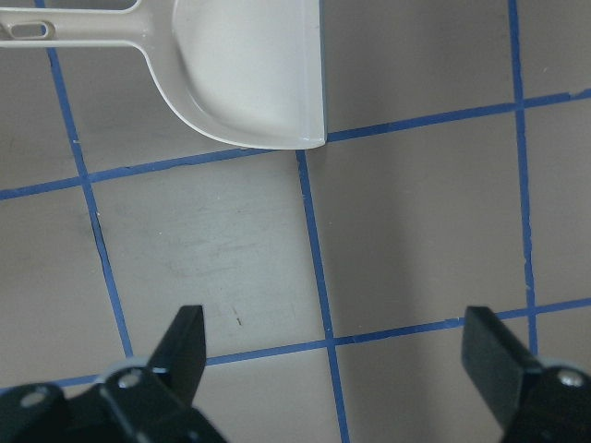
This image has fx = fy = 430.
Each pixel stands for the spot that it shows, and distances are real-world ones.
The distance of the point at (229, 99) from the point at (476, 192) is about 0.288 metres.
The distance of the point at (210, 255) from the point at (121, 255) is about 0.096 metres.
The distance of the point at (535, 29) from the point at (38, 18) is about 0.502 metres.
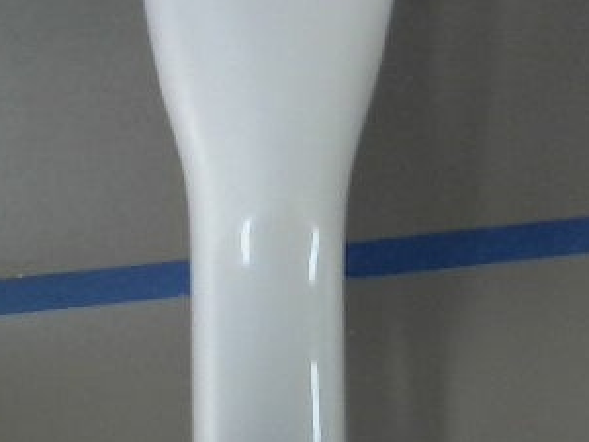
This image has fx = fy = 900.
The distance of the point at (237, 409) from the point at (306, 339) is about 0.014 metres.
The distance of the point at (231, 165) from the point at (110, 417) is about 0.129 metres.
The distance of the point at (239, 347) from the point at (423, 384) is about 0.126 metres.
